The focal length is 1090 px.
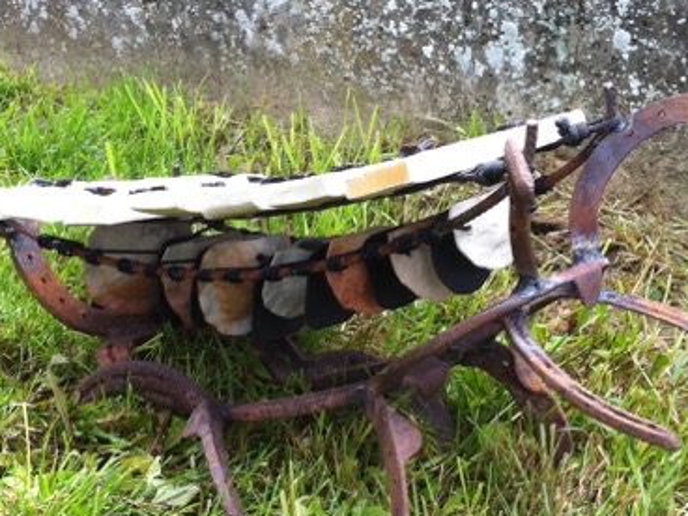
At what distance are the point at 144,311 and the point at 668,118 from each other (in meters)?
1.06

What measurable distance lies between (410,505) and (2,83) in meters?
2.35

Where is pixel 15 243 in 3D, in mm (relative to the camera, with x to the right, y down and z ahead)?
(-623, -27, 2052)

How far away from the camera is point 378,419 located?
1773 mm

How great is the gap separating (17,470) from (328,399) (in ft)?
1.76

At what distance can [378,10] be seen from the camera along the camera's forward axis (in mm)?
2852

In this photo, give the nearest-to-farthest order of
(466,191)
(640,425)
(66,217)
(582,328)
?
1. (640,425)
2. (66,217)
3. (582,328)
4. (466,191)

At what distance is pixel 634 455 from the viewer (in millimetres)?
1861

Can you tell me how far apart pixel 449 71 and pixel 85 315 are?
46.0 inches

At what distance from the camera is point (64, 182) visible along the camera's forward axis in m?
2.09

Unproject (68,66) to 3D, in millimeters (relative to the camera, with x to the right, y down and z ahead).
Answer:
(-917, -637, 3595)

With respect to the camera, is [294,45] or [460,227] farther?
[294,45]

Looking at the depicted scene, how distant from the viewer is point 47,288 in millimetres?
2077

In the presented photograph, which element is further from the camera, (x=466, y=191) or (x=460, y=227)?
(x=466, y=191)

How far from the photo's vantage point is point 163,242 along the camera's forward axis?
6.61 feet

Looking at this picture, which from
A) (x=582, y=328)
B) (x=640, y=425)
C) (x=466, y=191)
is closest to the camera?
(x=640, y=425)

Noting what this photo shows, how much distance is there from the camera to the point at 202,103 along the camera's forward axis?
3.22 meters

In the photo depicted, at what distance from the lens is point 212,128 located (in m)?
3.09

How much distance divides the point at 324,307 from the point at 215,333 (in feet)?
1.28

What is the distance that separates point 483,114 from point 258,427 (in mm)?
1100

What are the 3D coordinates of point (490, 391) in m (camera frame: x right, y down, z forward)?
(0.27, 0.25, 2.03)

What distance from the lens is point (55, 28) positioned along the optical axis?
141 inches

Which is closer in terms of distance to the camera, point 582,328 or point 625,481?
point 625,481
